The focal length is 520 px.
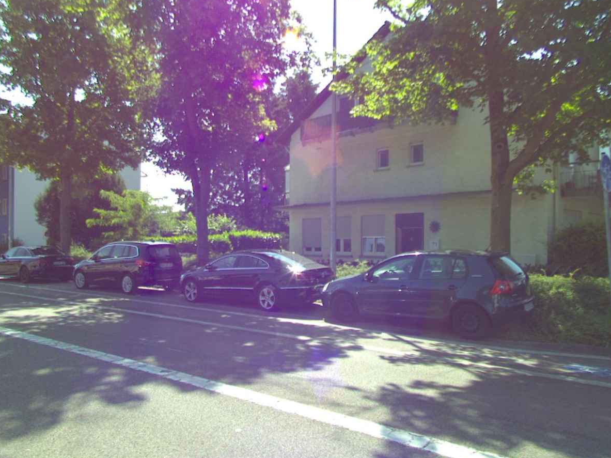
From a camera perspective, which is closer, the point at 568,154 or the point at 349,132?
the point at 568,154

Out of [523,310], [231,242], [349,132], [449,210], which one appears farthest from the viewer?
[231,242]

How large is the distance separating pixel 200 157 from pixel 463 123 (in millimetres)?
9690

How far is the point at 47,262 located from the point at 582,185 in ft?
65.8

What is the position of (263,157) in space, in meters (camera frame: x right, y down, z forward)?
(-3.15, -5.18, 38.16)

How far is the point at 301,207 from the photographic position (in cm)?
2347

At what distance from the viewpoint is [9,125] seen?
21.7 meters

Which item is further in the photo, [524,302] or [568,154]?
[568,154]

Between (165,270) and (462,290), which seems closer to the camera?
(462,290)

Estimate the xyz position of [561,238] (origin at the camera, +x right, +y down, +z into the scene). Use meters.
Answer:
(6.91, 0.26, 14.68)

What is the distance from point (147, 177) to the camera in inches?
1950

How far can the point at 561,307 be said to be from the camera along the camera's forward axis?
10158 millimetres

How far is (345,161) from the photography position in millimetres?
23312

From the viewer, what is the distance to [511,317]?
8771 mm

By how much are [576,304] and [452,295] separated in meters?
2.75

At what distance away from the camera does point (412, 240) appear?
20759 millimetres

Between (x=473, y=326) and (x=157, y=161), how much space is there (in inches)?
458

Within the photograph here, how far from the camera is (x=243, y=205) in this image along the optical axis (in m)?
40.0

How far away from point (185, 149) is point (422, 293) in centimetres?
1006

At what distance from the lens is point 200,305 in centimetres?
1335

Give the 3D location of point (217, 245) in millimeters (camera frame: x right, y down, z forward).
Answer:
(-3839, 681, 22106)

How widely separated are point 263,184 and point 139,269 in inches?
1209

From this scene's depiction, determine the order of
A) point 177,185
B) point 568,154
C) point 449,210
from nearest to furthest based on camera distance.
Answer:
point 568,154, point 449,210, point 177,185
